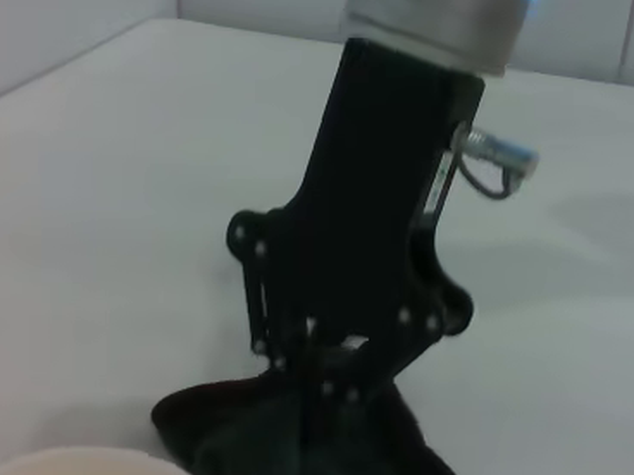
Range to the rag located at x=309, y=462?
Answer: The depth is 361 mm.
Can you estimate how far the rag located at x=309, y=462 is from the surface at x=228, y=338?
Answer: Roughly 133 mm in a straight line.
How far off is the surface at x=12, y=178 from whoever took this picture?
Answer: It's about 621 mm away.
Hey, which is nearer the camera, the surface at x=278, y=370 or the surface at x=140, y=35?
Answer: Pretty sure it's the surface at x=278, y=370.
